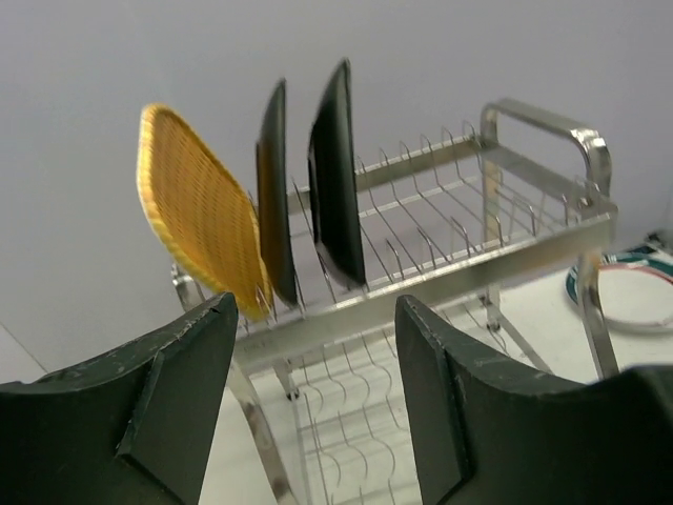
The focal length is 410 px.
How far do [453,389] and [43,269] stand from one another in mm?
698

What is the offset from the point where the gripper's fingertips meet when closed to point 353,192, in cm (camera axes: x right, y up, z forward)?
(2.5, 6.7, 17.1)

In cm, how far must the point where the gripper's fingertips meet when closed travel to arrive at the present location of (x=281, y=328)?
18.7

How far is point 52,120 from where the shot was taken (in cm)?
52.1

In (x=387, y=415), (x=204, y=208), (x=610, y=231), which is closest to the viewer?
(x=610, y=231)

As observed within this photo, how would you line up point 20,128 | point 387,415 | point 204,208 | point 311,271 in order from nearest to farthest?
point 204,208
point 20,128
point 387,415
point 311,271

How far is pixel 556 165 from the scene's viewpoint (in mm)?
709

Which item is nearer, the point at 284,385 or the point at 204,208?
the point at 204,208

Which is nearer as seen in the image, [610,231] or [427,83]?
[610,231]

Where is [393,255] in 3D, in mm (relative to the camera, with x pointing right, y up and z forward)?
(115, 2, 731)

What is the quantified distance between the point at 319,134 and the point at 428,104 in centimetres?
33.3

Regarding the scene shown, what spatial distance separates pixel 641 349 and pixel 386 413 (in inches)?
16.02

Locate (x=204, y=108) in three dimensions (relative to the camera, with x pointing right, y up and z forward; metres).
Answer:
(-0.167, 0.198, 0.553)

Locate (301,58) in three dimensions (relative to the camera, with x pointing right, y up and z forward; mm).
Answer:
(-36, 263, 547)

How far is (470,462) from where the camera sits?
70 mm

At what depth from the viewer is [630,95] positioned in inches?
26.31

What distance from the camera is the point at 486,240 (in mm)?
638

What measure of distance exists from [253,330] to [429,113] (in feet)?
1.479

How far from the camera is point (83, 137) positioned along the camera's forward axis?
538mm

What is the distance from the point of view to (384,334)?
726mm

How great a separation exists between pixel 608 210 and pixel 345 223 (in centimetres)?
22.8

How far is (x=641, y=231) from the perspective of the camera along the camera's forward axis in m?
0.830

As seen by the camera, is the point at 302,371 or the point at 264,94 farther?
the point at 302,371

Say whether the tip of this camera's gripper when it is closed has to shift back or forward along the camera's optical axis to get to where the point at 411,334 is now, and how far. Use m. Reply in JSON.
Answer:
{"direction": "back", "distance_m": 0.031}

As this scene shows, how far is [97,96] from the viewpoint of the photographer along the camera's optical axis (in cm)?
51.8

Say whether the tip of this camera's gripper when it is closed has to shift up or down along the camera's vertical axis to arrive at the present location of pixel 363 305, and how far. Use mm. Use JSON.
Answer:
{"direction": "down", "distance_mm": 22}

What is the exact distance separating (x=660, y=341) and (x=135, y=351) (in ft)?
2.576
